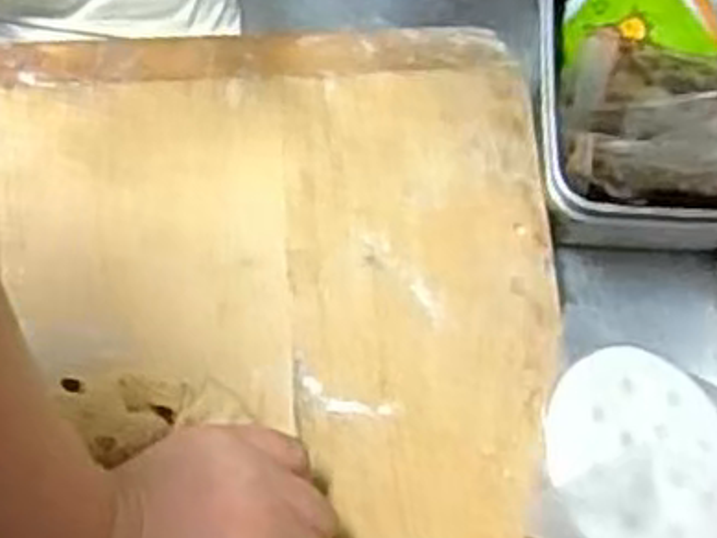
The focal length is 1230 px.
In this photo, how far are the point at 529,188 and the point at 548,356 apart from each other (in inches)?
3.13

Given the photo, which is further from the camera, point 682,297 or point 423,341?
point 682,297

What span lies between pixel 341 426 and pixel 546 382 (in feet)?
0.300

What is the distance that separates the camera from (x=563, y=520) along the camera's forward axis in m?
0.525

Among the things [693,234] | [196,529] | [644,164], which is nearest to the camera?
[196,529]

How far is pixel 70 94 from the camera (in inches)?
23.16

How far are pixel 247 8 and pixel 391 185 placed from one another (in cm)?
15.4

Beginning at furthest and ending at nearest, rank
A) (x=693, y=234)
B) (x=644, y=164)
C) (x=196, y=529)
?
1. (x=693, y=234)
2. (x=644, y=164)
3. (x=196, y=529)

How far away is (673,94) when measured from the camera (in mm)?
555

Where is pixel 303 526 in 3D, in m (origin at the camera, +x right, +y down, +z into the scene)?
(-0.021, 0.097, 0.477)

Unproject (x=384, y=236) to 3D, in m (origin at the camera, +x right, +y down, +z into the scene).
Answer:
(0.012, -0.015, 0.574)

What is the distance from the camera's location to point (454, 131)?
0.593m

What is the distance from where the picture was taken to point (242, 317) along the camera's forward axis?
55.6 cm

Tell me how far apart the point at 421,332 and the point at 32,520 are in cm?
21.4

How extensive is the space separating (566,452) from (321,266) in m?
0.133

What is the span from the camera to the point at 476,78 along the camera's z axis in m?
0.601

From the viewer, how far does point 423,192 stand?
58.1 centimetres

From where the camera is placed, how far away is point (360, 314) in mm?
561

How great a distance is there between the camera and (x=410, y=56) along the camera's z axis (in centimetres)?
60.5

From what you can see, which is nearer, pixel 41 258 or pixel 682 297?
pixel 41 258

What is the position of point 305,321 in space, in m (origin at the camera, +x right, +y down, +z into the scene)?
(-0.024, 0.024, 0.559)

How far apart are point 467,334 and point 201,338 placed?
0.389 feet
